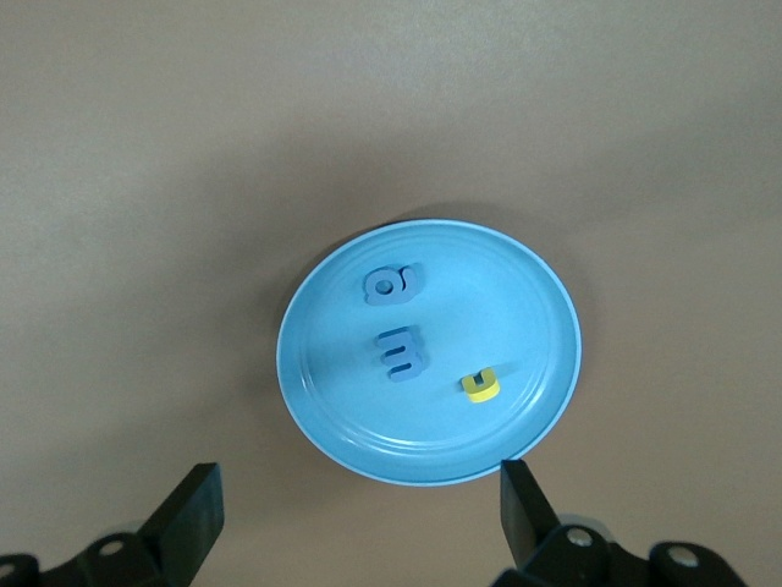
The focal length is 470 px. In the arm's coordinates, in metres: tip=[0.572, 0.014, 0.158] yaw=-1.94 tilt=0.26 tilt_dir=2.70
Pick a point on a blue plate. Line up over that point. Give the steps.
Blue plate: pixel (419, 305)
Spot straight below the gripper: (378, 301)
Error right in the picture ≈ 0.027 m
Error up in the picture ≈ -0.006 m
Picture right, in the arm's axes = (cos(yaw), sin(yaw)) = (cos(-1.94), sin(-1.94)) = (-0.361, -0.933)
Picture up, in the arm's axes = (-sin(yaw), cos(yaw)) = (0.933, -0.361)
Move = error right × picture right + error up × picture up = 0.027 × (-0.361, -0.933) + (-0.006) × (0.933, -0.361) = (-0.015, -0.023) m
New position = tip + move = (0.572, 0.014) + (-0.015, -0.023) = (0.557, -0.009) m
Distance to move = √((-0.015)² + (-0.023)²) = 0.027 m
Lined up already (within 0.02 m)? 0.027 ≥ 0.02, so no
